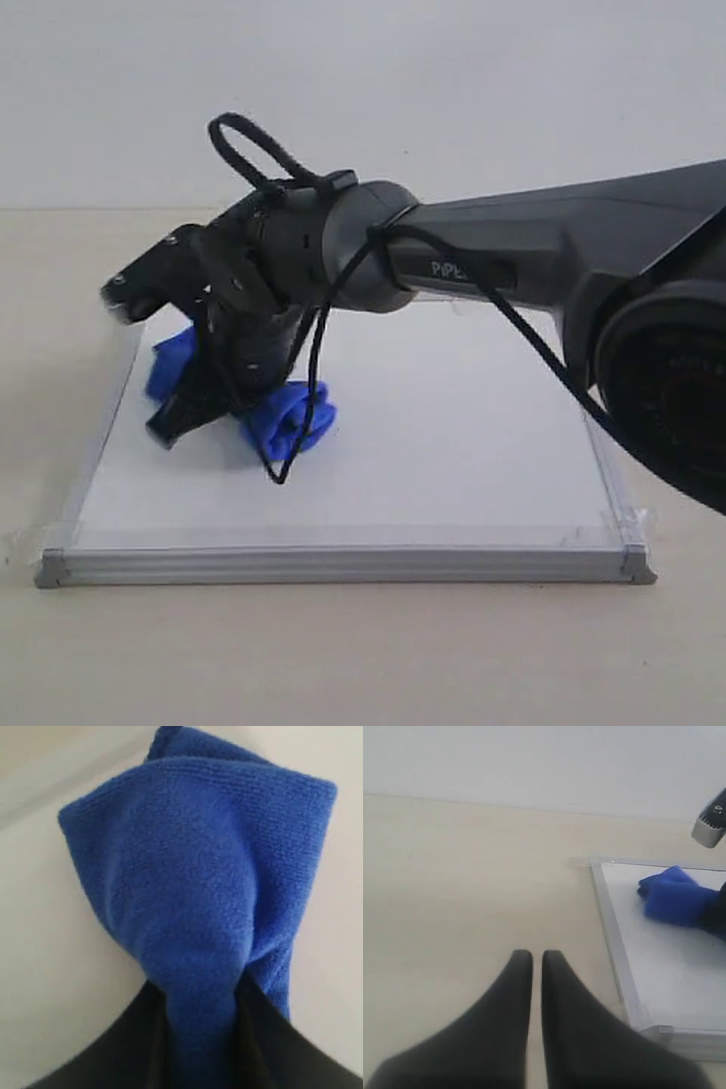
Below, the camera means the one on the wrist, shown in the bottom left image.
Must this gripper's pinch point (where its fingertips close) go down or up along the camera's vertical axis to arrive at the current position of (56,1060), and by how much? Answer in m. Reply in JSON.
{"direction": "down", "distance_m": 0.024}

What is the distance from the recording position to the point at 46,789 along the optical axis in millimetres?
137

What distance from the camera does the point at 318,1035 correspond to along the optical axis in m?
0.144

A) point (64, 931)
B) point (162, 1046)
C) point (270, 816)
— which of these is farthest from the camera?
point (64, 931)

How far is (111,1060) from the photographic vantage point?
0.228 ft

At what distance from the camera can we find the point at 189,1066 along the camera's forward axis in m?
0.086

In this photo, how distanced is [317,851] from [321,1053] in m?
0.060

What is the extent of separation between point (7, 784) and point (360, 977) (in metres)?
0.152

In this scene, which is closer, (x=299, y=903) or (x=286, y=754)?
(x=299, y=903)

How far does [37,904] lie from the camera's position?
136 mm

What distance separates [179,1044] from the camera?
86 mm

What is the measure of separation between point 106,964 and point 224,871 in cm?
6.0

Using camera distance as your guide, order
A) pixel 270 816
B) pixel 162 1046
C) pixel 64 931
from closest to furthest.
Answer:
pixel 162 1046 → pixel 270 816 → pixel 64 931

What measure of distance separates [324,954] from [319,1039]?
0.033 meters

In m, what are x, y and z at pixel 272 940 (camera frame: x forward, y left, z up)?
(0.111, -0.027, -0.010)

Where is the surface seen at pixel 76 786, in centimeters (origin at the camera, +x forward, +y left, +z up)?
(13.9, 3.9, 4.5)

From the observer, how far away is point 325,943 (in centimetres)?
14.6

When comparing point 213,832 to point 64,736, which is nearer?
point 213,832

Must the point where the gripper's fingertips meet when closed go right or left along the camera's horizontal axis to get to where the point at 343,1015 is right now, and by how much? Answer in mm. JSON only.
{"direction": "right", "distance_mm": 57}

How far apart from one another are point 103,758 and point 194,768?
5.6 cm

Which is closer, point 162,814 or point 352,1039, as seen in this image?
point 162,814

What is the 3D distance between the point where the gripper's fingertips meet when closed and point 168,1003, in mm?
33

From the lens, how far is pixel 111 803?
0.352ft

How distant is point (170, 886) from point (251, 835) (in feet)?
0.091

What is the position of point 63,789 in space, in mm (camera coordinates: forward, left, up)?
(138, 43, 43)

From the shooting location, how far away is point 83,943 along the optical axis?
13.7 centimetres

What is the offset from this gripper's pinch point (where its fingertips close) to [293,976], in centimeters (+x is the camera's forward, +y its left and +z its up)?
(2.3, -3.7, 0.0)
